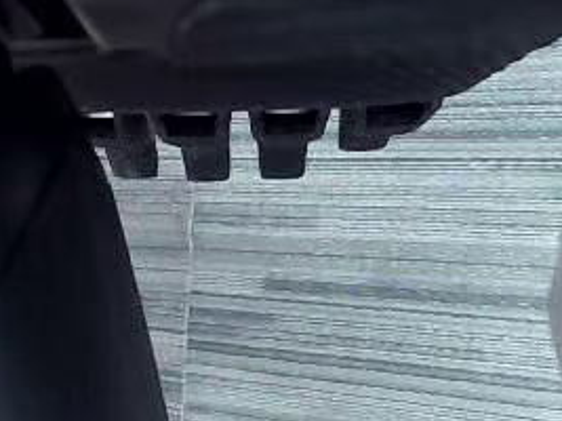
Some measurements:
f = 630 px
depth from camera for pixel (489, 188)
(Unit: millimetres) Approximately 594 millimetres
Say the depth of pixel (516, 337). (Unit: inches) Approximately 22.8 inches
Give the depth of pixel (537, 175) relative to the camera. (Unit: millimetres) Approximately 585 millimetres
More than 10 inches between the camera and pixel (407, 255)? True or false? True
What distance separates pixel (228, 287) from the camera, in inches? Approximately 25.4 inches
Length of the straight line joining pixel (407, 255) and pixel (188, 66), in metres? Approximately 0.559 metres
